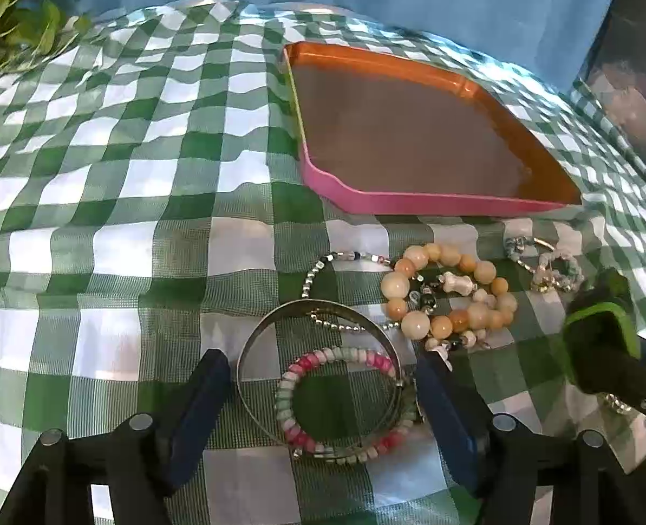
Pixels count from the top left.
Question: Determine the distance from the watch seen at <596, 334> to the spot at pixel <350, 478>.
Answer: 11.8cm.

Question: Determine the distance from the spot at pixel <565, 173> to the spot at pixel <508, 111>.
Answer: 11.1cm.

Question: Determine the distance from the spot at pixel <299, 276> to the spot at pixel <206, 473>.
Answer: 9.3cm.

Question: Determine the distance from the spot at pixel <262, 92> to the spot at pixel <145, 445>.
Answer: 24.5cm.

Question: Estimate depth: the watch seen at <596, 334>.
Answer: 10.5cm.

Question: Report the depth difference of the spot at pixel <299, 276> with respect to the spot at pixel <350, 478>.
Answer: 4.6cm.

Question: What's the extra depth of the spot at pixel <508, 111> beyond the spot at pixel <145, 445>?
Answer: 24.6cm.

